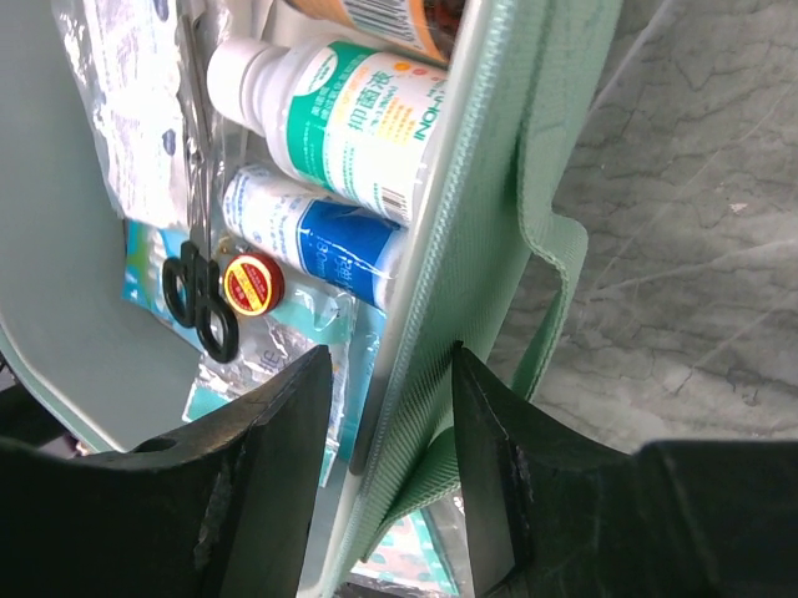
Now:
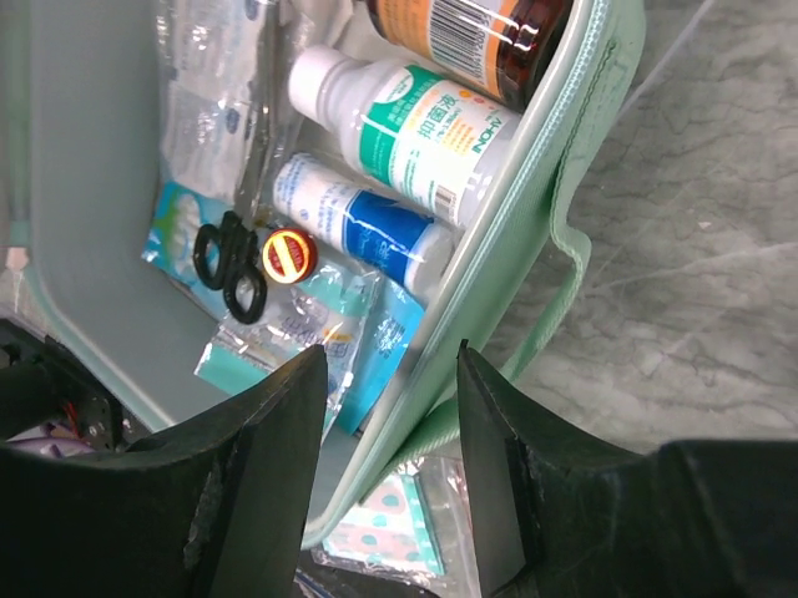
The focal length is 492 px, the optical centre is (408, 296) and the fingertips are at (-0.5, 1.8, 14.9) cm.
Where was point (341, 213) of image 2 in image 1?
[293, 231]
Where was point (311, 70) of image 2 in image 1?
[227, 68]
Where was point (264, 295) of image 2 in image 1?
[236, 330]
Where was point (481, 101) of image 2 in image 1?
[423, 72]
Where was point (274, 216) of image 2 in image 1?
[232, 241]
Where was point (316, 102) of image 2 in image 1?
[239, 105]
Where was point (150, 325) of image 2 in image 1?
[134, 370]
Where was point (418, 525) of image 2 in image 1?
[426, 546]
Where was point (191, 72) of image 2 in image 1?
[117, 93]
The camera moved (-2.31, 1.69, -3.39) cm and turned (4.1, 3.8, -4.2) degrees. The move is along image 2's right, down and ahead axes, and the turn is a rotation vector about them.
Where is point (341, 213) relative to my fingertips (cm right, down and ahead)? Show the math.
Match in image 1: (293, 231)
Lens distortion: small
Without the rotation = (293, 231) rotated by (-4.1, -3.8, 4.2) degrees = (263, 256)
Shift in x = 263 - 341 = -78 px
Pixels from centre = 263 - 408 = -145 px
Depth = (focal length · move right - pixels from centre · move ahead) / shift = (492 · (-2.31) - (-145) · (-3.39)) / (-78) = (-1136.52 - 491.55) / (-78) = -1628.07 / (-78) = 20.9 cm
Right of the camera = (x - centre x) · depth / focal length = (341 - 408) · 20.9 / 492 = -2.8 cm
Down from the camera = (y - centre y) · depth / focal length = (213 - 296) · 20.9 / 492 = -3.5 cm
From the fingertips = (right, down, depth) - fingertips = (-2.8, -3.5, 20.9) - (-0.5, 1.8, 14.9) = (-2.3, -5.3, 6.0) cm
Would the fingertips close on that exact spot? no
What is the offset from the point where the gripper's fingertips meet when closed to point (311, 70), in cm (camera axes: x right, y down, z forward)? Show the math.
Match in image 1: (227, 68)
Lens distortion: small
Without the rotation = (227, 68) rotated by (-4.1, -3.8, 4.2) degrees = (211, 91)
Shift in x = 211 - 311 = -100 px
Pixels from centre = 211 - 408 = -197 px
Depth = (focal length · move right - pixels from centre · move ahead) / shift = (492 · (-2.31) - (-197) · (-3.39)) / (-100) = (-1136.52 - 667.83) / (-100) = -1804.35 / (-100) = 18.0 cm
Right of the camera = (x - centre x) · depth / focal length = (311 - 408) · 18.0 / 492 = -3.5 cm
Down from the camera = (y - centre y) · depth / focal length = (70 - 296) · 18.0 / 492 = -8.3 cm
From the fingertips = (right, down, depth) - fingertips = (-3.5, -8.3, 18.0) - (-0.5, 1.8, 14.9) = (-3.0, -10.1, 3.1) cm
Would the fingertips close on that exact spot? no
